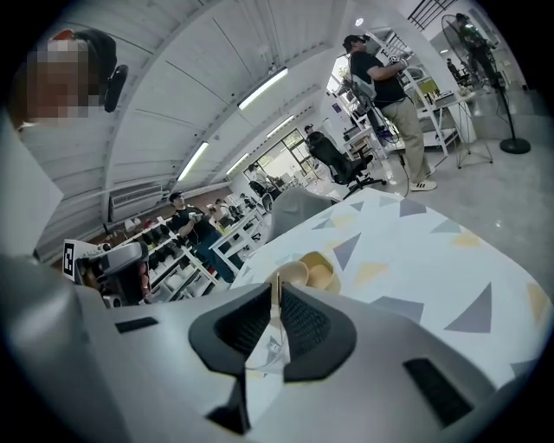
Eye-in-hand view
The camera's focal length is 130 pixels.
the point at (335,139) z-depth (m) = 4.65
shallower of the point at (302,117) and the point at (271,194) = point at (271,194)
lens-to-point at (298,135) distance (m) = 4.22
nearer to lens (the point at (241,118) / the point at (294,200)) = point at (294,200)
